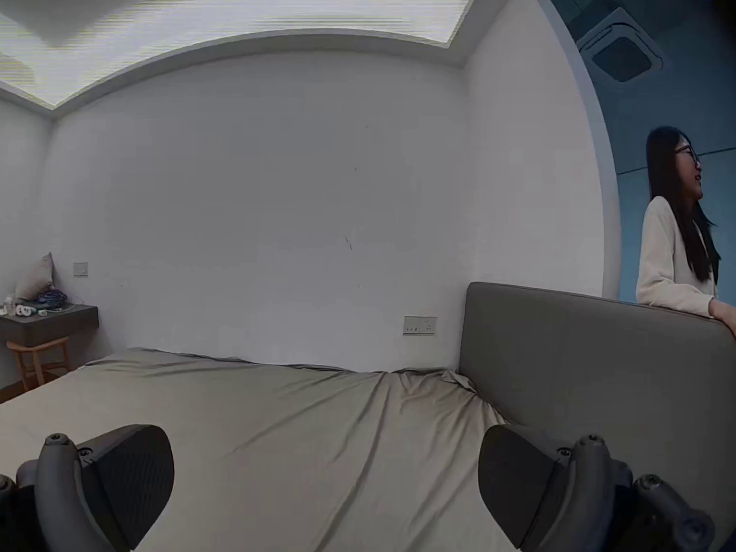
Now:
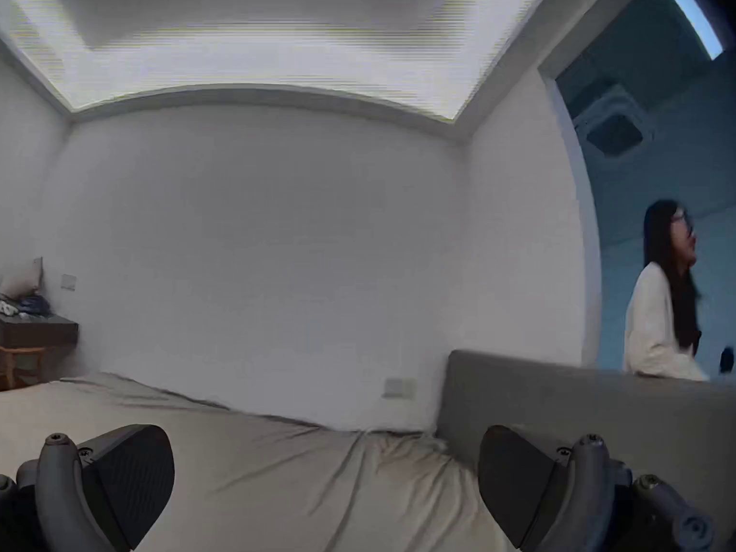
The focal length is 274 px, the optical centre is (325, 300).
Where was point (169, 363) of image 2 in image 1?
[189, 327]
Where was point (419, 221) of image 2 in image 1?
[424, 152]
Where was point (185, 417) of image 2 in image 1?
[206, 380]
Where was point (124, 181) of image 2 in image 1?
[117, 159]
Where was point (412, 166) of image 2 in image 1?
[411, 96]
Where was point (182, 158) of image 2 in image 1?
[170, 124]
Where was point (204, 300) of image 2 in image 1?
[214, 259]
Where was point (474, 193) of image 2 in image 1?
[479, 120]
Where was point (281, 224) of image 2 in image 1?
[280, 172]
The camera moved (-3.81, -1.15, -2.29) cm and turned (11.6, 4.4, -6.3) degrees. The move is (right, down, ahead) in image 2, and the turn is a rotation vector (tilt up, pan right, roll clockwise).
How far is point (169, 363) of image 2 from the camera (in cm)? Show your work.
Same point in image 1: (189, 327)
Lens distortion: too large to triangulate
Estimated depth ≈ 132.9 cm
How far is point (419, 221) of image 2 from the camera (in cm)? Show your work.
Same point in image 1: (424, 152)
Lens distortion: too large to triangulate
Estimated depth ≈ 144.4 cm
